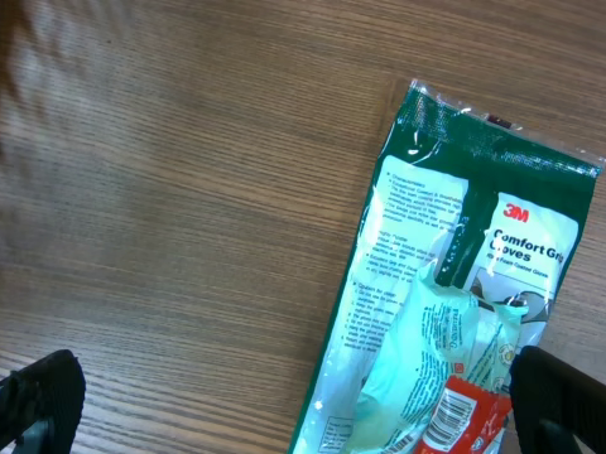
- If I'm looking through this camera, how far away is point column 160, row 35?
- 24.0 centimetres.
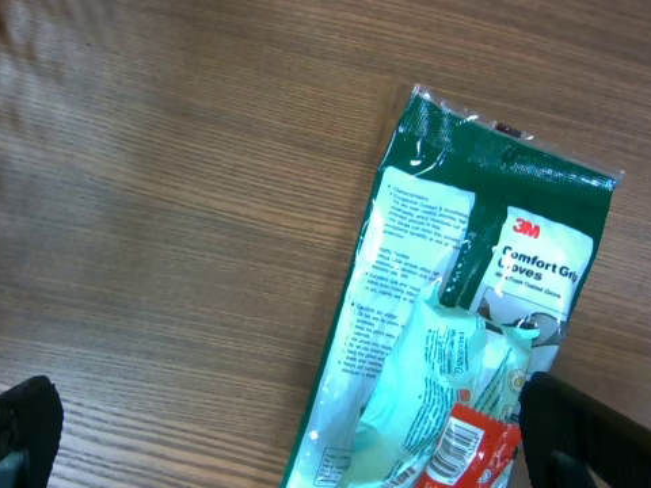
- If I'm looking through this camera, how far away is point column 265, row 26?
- 24.3 centimetres.
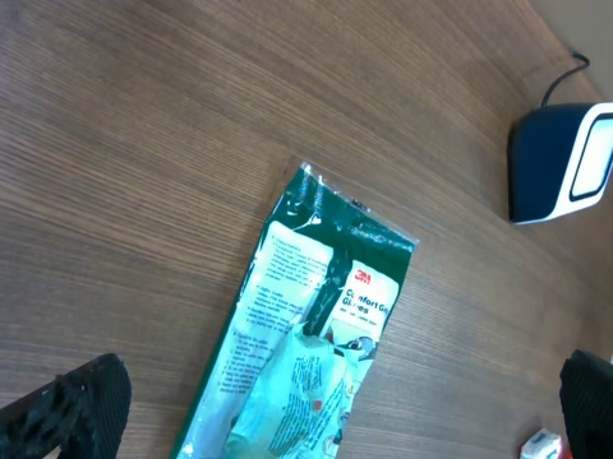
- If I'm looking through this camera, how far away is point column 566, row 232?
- 48.8 centimetres.
